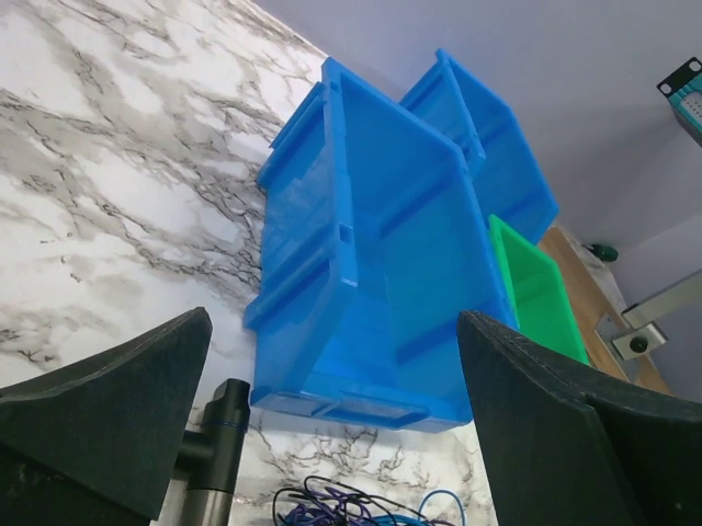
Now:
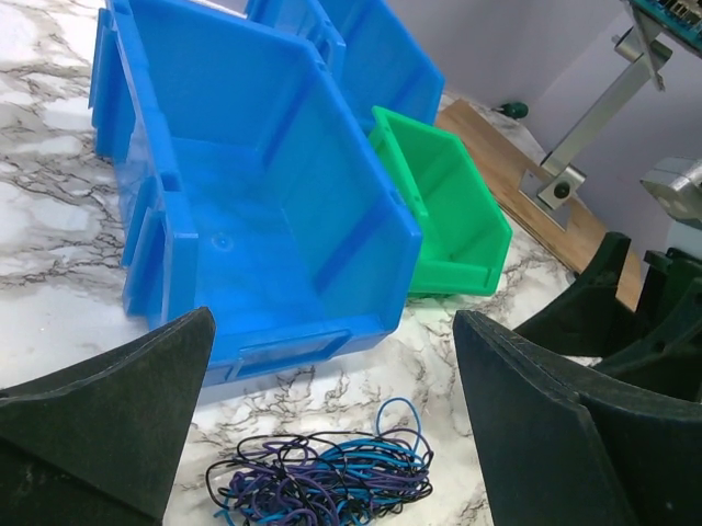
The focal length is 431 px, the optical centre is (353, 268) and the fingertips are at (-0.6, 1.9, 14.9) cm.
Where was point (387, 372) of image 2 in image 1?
[439, 462]
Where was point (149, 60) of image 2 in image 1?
[346, 132]
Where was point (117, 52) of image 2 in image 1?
[322, 118]
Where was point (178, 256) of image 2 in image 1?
[335, 297]
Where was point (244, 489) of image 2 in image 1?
[301, 522]
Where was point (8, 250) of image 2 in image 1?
[175, 240]
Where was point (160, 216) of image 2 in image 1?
[329, 258]
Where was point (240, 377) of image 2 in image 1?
[323, 417]
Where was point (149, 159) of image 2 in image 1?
[317, 207]
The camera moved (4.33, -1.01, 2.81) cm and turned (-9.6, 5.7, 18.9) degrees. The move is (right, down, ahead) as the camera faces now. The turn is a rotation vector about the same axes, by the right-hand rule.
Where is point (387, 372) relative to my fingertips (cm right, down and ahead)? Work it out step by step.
Same point in image 1: (439, 462)
Lens distortion: small
With the camera's turn undone = (439, 462) rotated by (9.6, -5.7, -18.9) degrees = (435, 351)
Disparity in x = 435 - 387 = 48 px
Pixels from centre = 435 - 353 = 82 px
Depth = (focal length · move right - pixels from centre · move ahead) / disparity = (431 · 4.33 - 82 · 2.81) / 48 = (1866.23 - 230.42) / 48 = 1635.81 / 48 = 34.1 cm
Right of the camera = (x - centre x) · depth / focal length = (387 - 353) · 34.1 / 431 = 2.7 cm
Down from the camera = (y - centre y) · depth / focal length = (372 - 268) · 34.1 / 431 = 8.2 cm
From the fingertips = (right, down, depth) - fingertips = (2.7, 8.2, 34.1) - (-0.6, 1.9, 14.9) = (3.3, 6.3, 19.2) cm
Would closing now pinch that exact spot? no
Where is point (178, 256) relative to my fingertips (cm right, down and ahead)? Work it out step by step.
Same point in image 1: (335, 297)
Lens distortion: small
With the camera's turn undone = (335, 297) rotated by (9.6, -5.7, -18.9) degrees = (291, 237)
Disparity in x = 291 - 178 = 113 px
Pixels from centre = 291 - 353 = -62 px
Depth = (focal length · move right - pixels from centre · move ahead) / disparity = (431 · 4.33 - (-62) · 2.81) / 113 = (1866.23 - (-174.22)) / 113 = 2040.45 / 113 = 18.1 cm
Right of the camera = (x - centre x) · depth / focal length = (178 - 353) · 18.1 / 431 = -7.3 cm
Down from the camera = (y - centre y) · depth / focal length = (256 - 268) · 18.1 / 431 = -0.5 cm
From the fingertips = (right, down, depth) - fingertips = (-7.3, -0.5, 18.1) - (-0.6, 1.9, 14.9) = (-6.7, -2.4, 3.2) cm
Would closing now pinch that exact spot? no
